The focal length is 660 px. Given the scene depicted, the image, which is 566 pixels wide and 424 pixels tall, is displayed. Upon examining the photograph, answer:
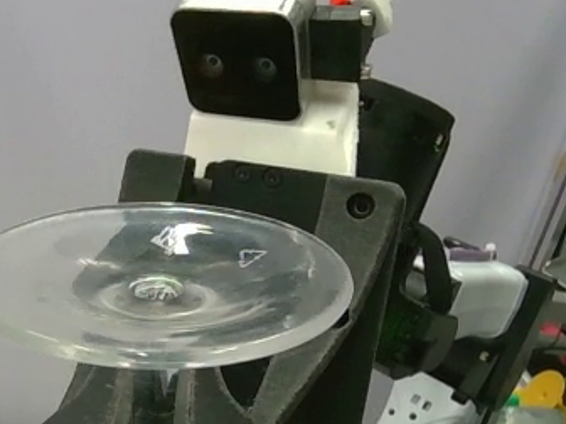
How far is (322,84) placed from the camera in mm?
218

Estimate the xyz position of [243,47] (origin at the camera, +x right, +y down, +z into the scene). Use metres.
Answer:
(-0.013, -0.050, 0.207)

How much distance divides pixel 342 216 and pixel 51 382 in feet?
2.240

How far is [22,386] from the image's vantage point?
30.17 inches

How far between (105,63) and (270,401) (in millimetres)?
539

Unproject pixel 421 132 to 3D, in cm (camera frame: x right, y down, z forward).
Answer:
(5.5, -3.2, 28.2)

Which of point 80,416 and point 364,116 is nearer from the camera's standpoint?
point 80,416

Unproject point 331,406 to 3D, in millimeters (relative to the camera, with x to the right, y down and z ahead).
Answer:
(14, 57, 193)

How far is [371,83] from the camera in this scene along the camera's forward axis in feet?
0.892

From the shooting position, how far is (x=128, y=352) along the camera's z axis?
10.5 centimetres

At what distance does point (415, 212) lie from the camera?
300mm

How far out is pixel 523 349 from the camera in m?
0.548

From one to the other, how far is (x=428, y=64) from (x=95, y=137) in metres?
0.337

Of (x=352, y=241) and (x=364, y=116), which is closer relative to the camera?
(x=352, y=241)

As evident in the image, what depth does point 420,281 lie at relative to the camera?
0.348 m

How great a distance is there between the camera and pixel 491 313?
50.9 centimetres

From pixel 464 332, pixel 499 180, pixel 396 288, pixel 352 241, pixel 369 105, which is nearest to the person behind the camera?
pixel 352 241

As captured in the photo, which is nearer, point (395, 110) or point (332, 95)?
point (332, 95)

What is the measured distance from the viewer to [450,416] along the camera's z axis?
1.764 ft

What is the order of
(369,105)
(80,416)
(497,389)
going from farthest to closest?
1. (497,389)
2. (369,105)
3. (80,416)

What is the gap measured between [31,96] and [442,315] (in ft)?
1.553

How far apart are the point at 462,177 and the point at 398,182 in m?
0.470

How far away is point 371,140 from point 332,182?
0.284 feet
